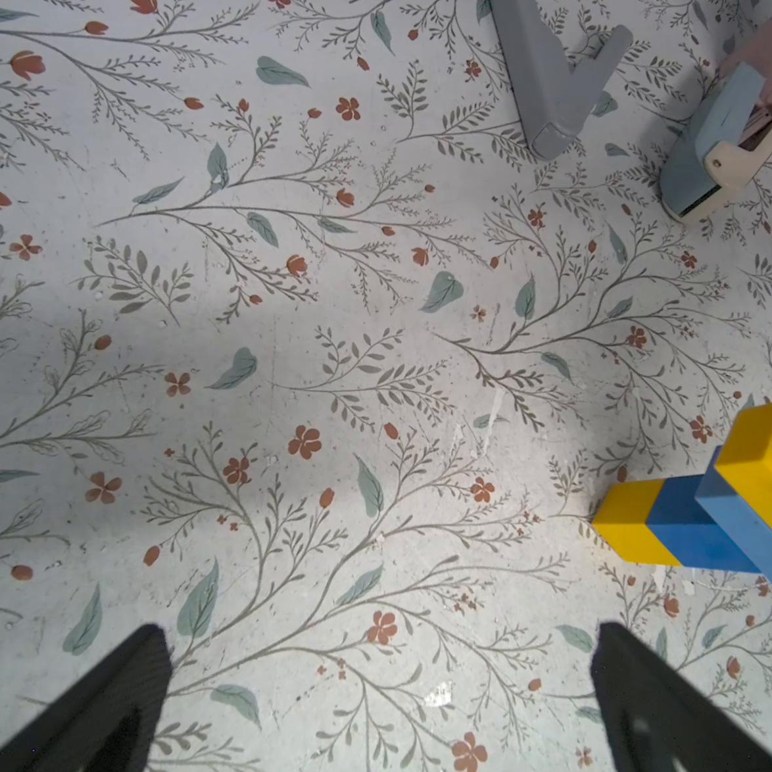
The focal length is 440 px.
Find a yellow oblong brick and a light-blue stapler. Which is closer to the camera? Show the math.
Yellow oblong brick: pixel (621, 527), depth ≈ 25.2 cm
Light-blue stapler: pixel (730, 138), depth ≈ 33.4 cm
Compare the depths: 25.2 < 33.4
Answer: yellow oblong brick
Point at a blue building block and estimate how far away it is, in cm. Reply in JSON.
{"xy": [687, 530], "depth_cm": 21.8}
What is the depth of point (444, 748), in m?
0.221
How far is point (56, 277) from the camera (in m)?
0.214
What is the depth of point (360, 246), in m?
0.265
